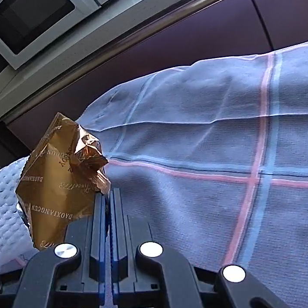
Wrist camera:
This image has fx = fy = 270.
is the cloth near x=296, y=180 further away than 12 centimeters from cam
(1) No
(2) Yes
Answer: (2)
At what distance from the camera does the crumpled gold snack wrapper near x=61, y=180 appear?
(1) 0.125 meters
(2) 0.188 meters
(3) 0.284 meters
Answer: (1)
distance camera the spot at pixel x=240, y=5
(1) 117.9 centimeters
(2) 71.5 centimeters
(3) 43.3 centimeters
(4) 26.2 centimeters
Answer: (3)
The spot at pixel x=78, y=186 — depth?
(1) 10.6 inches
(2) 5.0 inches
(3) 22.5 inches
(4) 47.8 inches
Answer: (2)
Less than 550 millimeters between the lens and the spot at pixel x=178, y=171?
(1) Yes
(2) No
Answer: (1)
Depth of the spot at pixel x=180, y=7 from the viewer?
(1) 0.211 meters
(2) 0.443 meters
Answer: (2)
